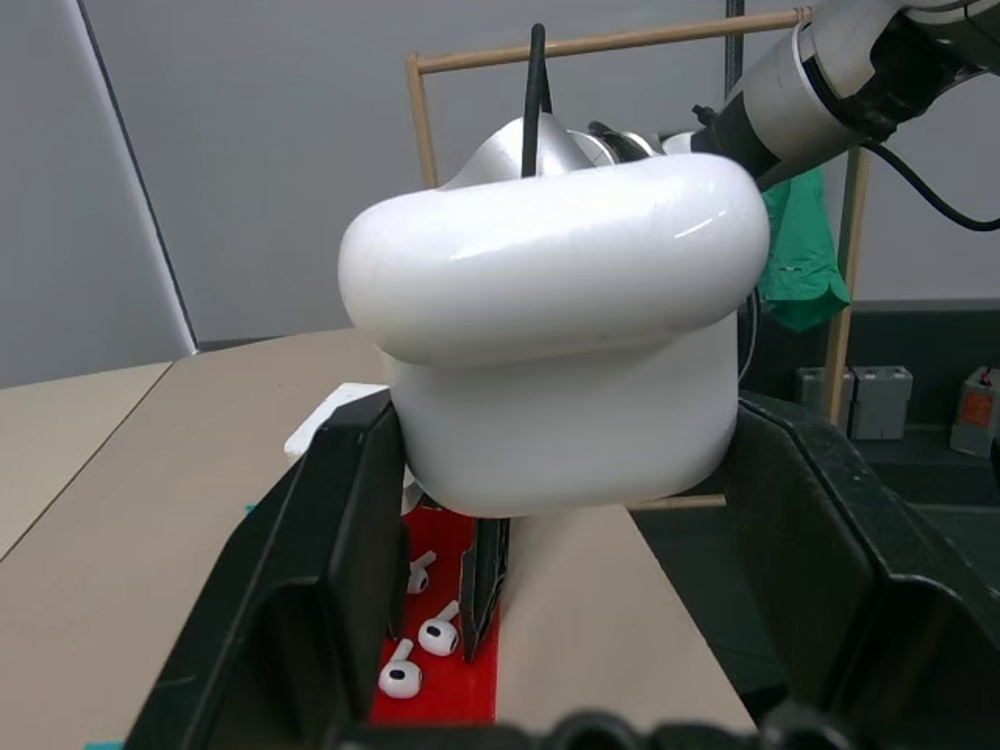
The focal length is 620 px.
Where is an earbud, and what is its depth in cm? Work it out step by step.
Pixel: (400, 675)
Endpoints: (400, 641), (400, 697)
Size in the image = 697 − 641 = 56 px
Physical size ≈ 2.3 cm
Distance = focal length × physical size ÷ size in the image = 620 × 2.3 ÷ 56 = 25.5 cm
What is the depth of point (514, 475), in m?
0.089
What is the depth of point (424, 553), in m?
0.320
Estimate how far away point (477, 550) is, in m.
0.288
